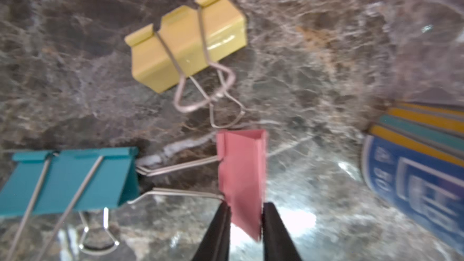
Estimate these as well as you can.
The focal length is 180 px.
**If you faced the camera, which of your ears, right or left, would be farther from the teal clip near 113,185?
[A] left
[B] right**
[A] left

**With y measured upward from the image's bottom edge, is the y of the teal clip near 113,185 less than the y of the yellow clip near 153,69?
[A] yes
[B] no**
[A] yes

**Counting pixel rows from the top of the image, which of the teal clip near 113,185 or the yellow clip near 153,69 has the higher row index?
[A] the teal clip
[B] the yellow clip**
[A] the teal clip

